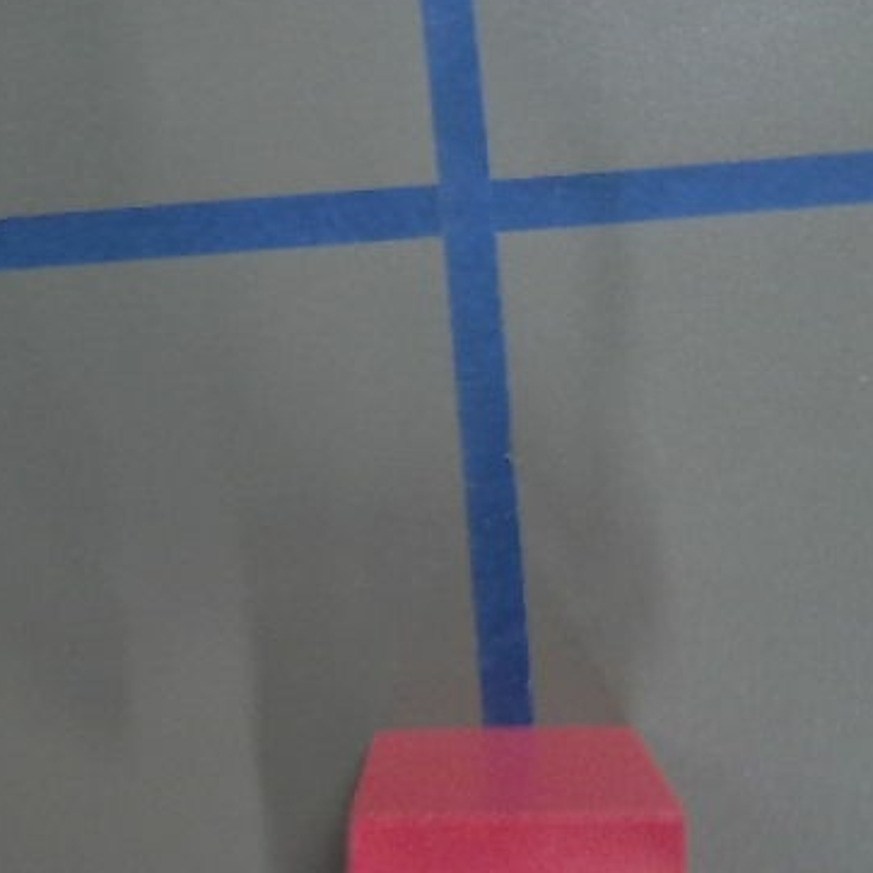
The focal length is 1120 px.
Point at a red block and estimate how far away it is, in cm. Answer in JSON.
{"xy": [519, 857], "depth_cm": 16.5}
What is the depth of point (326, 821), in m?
0.223
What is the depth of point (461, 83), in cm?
22.4
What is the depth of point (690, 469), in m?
0.224
